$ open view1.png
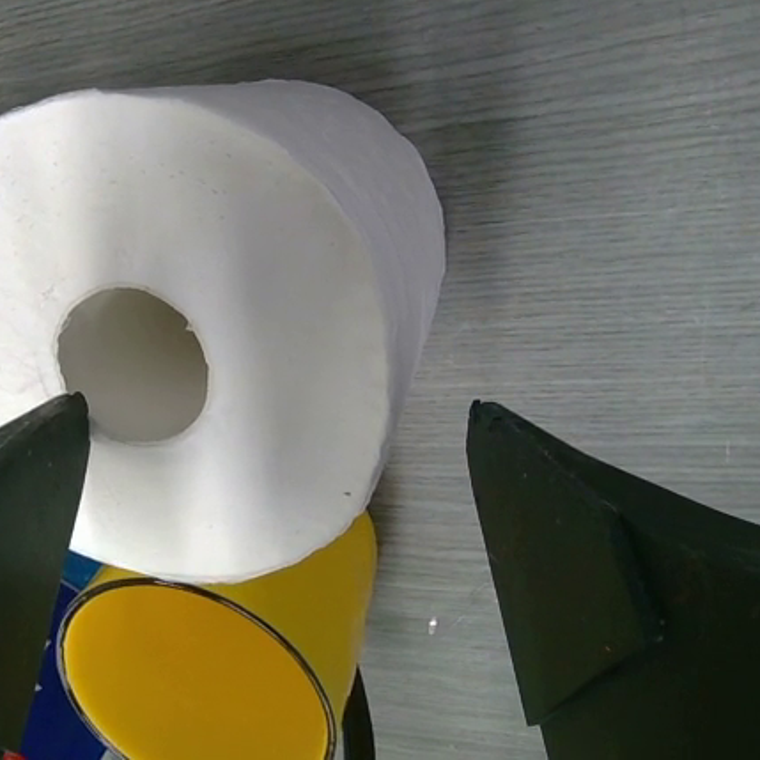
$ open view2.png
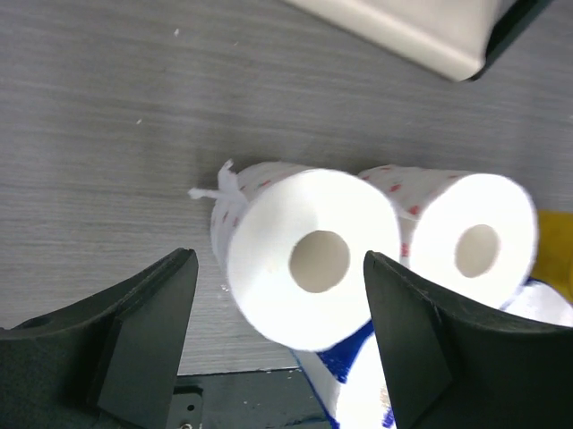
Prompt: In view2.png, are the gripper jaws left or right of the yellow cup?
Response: left

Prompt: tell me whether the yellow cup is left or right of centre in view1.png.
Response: left

